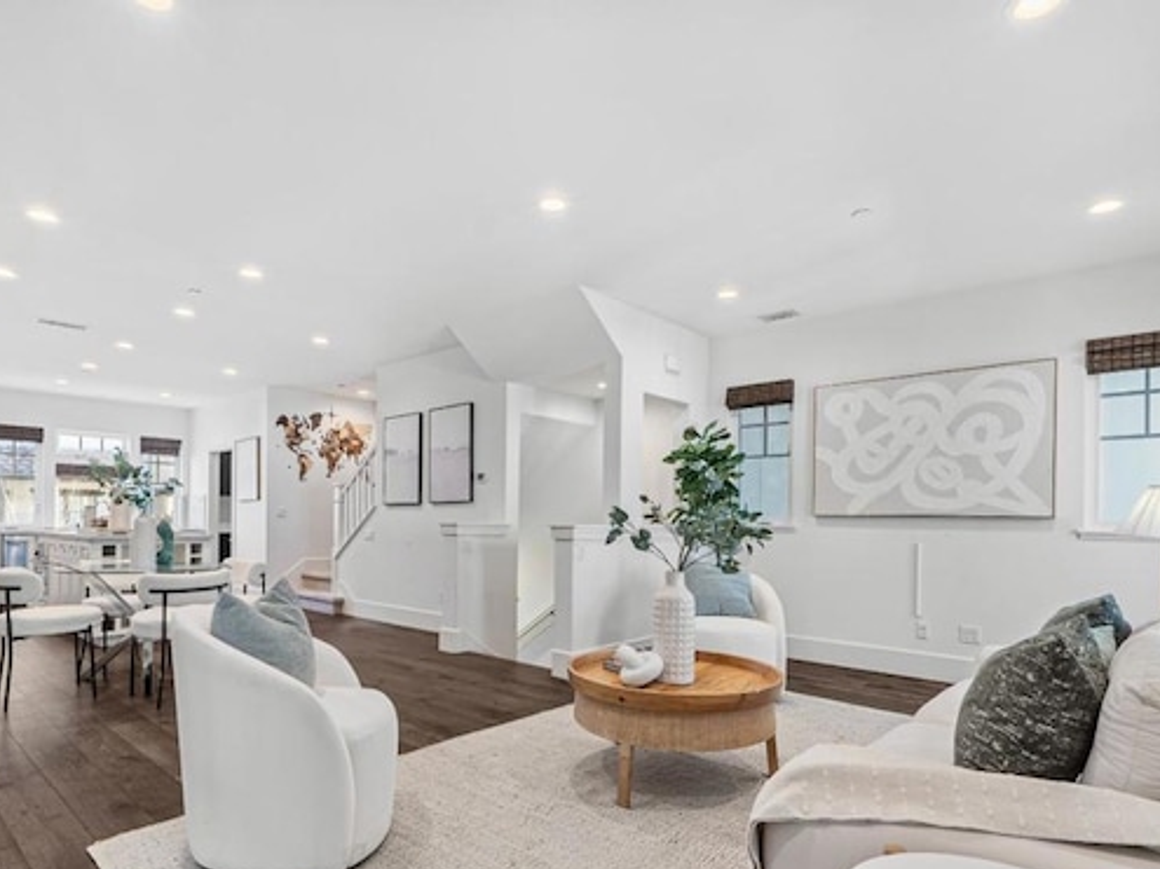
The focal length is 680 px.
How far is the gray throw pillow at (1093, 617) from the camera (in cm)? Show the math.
Endpoints: (1050, 617), (1130, 634)
Actual size ≈ 23.1 cm
Apparent size = √((1130 - 1050)² + (634 - 617)²) = 82 px
Distance = focal length · actual size / apparent size = 680 · 23.1 / 82 = 191.6 cm
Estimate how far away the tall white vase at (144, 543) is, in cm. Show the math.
Endpoints: (143, 514), (143, 572)
Actual size ≈ 39.7 cm
Apparent size = 572 - 514 = 58 px
Distance = focal length · actual size / apparent size = 680 · 39.7 / 58 = 465.4 cm
